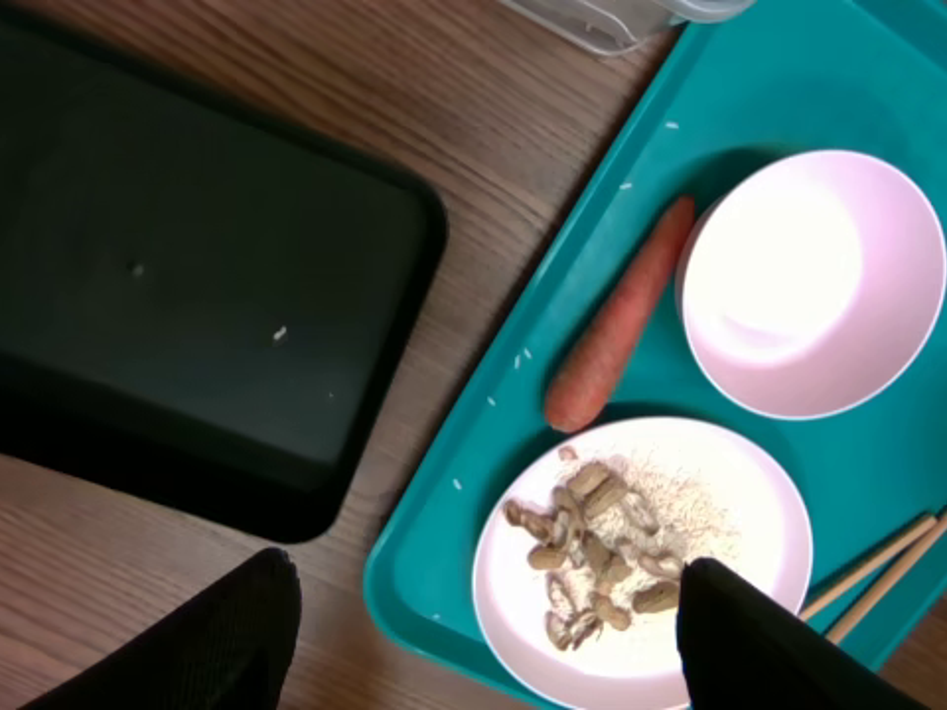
Question: For horizontal centring in the photo, must the black tray @ 115,227 travel left or right?
Answer: right

Question: which way does the teal tray @ 876,77 need to move to get to the carrot? left or right?
Answer: left

Question: To get to the teal tray @ 876,77, what vertical direction in the photo does the carrot need to move in?
Answer: up

Question: Using the black tray @ 115,227 as the origin, is the teal tray @ 876,77 up or down along the image's vertical axis?
Answer: up

